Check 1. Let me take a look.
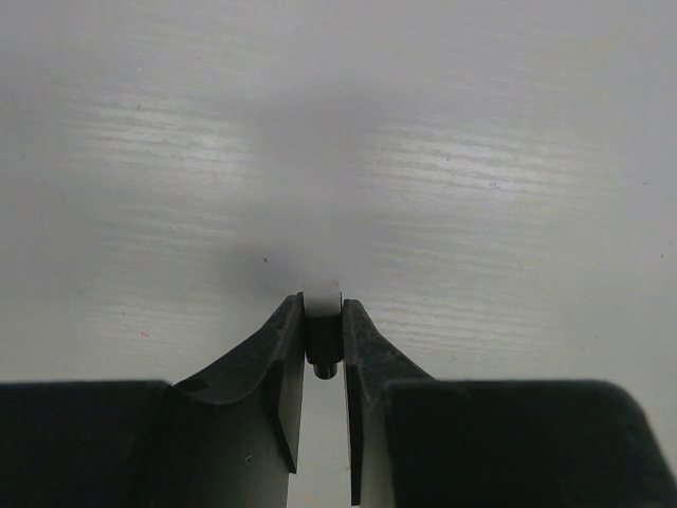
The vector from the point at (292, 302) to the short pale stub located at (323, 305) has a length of 1 centimetre.
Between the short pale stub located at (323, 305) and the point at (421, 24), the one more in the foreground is the short pale stub located at (323, 305).
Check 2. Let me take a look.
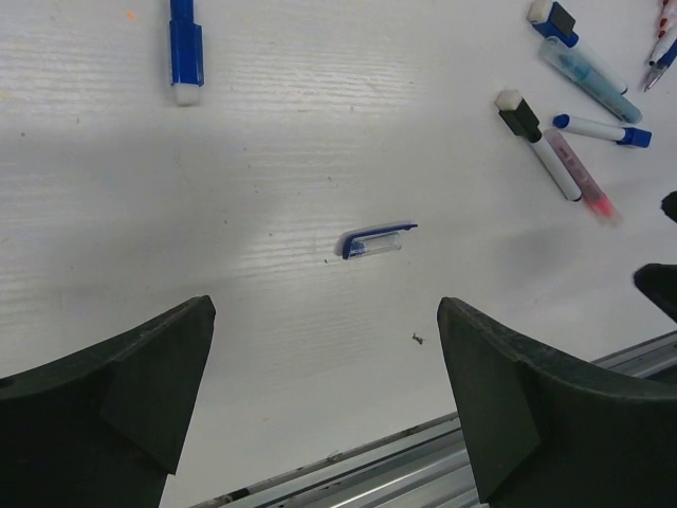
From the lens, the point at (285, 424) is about 24 centimetres away.
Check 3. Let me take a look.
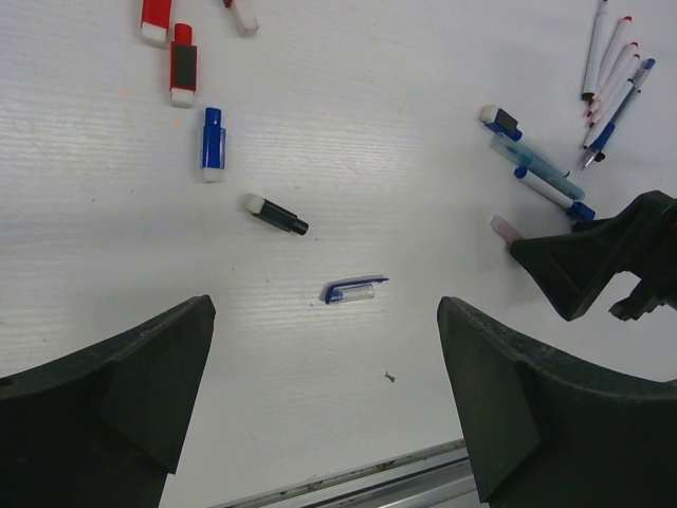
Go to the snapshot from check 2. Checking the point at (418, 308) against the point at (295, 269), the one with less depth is the point at (295, 269).
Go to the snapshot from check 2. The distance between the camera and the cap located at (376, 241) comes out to 24 centimetres.
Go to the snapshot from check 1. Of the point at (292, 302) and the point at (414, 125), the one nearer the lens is the point at (292, 302).
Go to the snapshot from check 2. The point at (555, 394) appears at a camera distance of 7 centimetres.
